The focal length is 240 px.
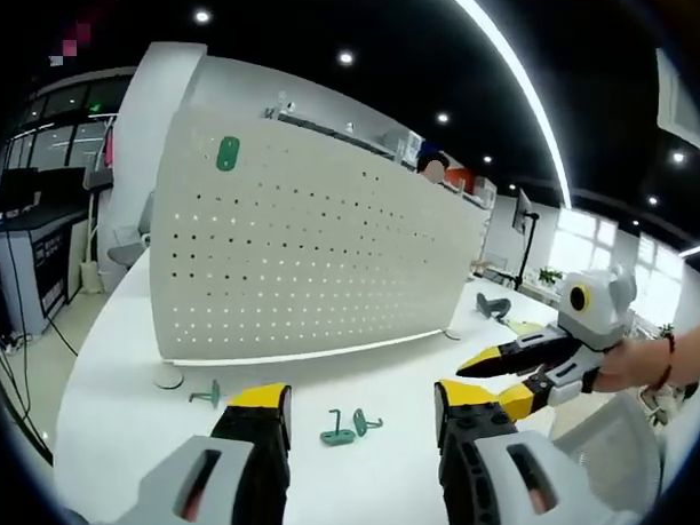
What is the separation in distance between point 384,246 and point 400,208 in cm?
7.6

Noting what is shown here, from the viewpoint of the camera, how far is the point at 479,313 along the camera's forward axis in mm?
898

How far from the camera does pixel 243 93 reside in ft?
6.565

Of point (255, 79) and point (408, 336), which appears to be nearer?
point (408, 336)

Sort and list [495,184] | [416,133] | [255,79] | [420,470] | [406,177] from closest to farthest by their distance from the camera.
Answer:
[420,470]
[406,177]
[255,79]
[416,133]
[495,184]

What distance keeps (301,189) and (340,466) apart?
14.18 inches

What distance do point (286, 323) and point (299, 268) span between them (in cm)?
9.5

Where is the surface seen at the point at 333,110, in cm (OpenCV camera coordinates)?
(-22.6, -194.7, 265.3)

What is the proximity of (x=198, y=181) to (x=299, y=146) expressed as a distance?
141mm

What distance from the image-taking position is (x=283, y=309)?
1.190 ft

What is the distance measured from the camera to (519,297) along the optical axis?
56.91 inches

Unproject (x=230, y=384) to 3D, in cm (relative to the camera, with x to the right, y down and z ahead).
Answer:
(-17.8, 17.7, 29.2)

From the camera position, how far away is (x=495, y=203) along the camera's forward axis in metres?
4.872

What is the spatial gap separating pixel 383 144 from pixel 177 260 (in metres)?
3.281

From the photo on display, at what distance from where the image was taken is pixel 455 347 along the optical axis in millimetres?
574

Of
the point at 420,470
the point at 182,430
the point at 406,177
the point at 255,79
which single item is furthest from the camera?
the point at 255,79

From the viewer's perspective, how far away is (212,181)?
0.254 metres

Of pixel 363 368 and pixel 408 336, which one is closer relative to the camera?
pixel 363 368

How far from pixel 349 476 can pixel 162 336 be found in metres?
0.313

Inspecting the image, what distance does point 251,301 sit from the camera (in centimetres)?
33.0

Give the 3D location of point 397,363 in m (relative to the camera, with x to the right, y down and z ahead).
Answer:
(0.096, 0.206, 0.459)

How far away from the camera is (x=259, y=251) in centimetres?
31.7

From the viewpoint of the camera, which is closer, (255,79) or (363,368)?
(363,368)
